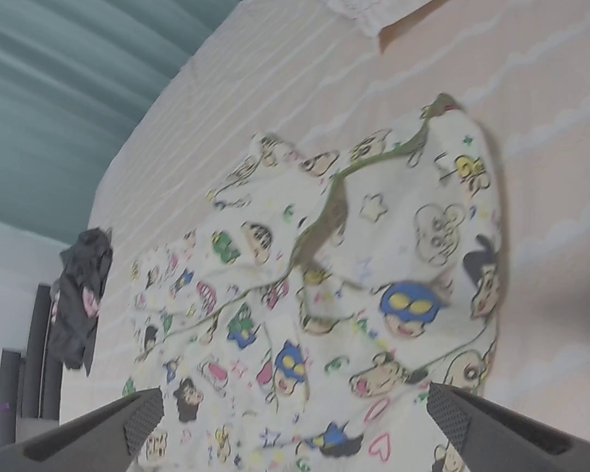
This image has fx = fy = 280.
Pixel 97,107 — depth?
Around 1369 mm.
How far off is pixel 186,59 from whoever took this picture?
Pixel 186,59 sits about 1298 mm away.
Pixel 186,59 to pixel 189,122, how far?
Close to 928 mm.
